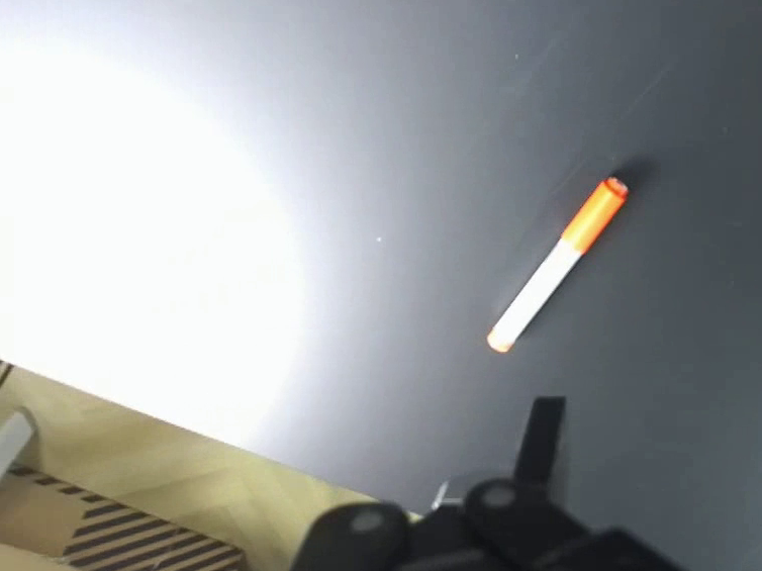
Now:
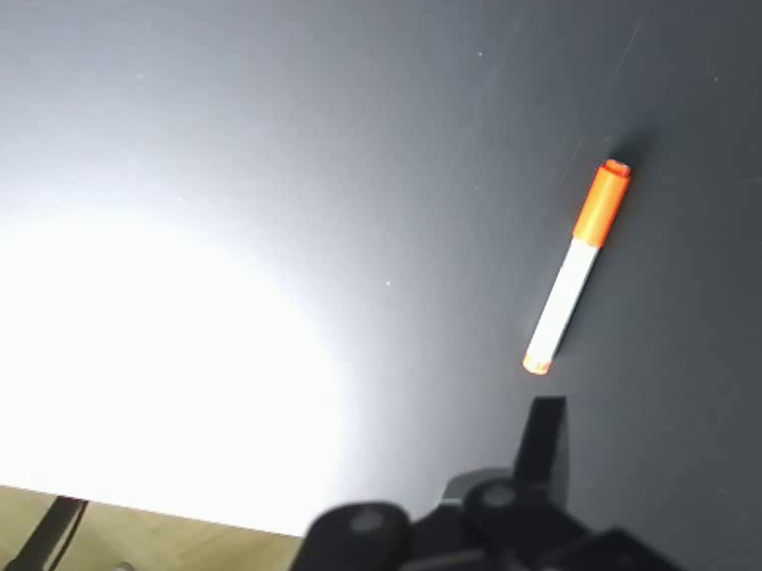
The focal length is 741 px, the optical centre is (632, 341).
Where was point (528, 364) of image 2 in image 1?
[491, 340]
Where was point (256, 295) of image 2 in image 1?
[249, 223]
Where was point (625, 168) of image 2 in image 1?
[623, 189]
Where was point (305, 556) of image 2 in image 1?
on the gripper
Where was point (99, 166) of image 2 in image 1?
[125, 71]
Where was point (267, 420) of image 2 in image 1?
[232, 338]
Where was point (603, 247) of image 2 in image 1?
[587, 252]
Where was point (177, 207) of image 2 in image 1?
[192, 126]
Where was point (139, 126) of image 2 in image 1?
[174, 44]
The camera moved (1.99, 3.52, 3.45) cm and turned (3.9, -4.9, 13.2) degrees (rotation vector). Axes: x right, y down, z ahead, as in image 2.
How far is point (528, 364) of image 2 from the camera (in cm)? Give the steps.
Same point in image 1: (491, 340)
Lens distortion: small
Corrected for the turn = (491, 340) rotated by (-3.9, 4.9, -13.2) degrees = (564, 415)
Shift in y = 415 - 364 = 51 px
Pixels from centre = 415 - 341 = 74 px
Depth = (focal length * move down - pixels from centre * move ahead) / shift = (741 * 3.52 - 74 * 3.45) / 51 = (2608.32 - 255.3) / 51 = 2353.02 / 51 = 46.1 cm
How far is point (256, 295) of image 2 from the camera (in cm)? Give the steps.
Same point in image 1: (249, 223)
Lens distortion: small
Corrected for the turn = (249, 223) rotated by (-3.9, 4.9, -13.2) degrees = (317, 357)
Shift in y = 357 - 295 = 62 px
Pixels from centre = 357 - 341 = 16 px
Depth = (focal length * move down - pixels from centre * move ahead) / shift = (741 * 3.52 - 16 * 3.45) / 62 = (2608.32 - 55.2) / 62 = 2553.12 / 62 = 41.2 cm
